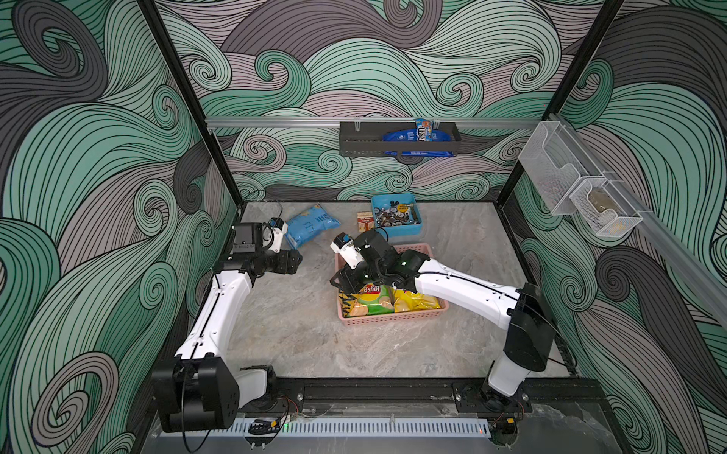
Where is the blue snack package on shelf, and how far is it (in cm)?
(423, 132), 91.5 cm
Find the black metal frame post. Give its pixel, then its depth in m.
(208, 140), 1.003 m
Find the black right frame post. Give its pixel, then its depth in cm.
(511, 176), 116.1 cm
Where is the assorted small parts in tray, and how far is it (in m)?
(397, 215), 1.174 m
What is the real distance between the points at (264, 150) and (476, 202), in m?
0.939
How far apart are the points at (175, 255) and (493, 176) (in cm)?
122.5
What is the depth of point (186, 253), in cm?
90.2
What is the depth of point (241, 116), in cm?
96.9
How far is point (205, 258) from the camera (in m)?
1.008
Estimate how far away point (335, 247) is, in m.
0.710
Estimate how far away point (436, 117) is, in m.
0.965
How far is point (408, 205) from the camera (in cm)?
119.9
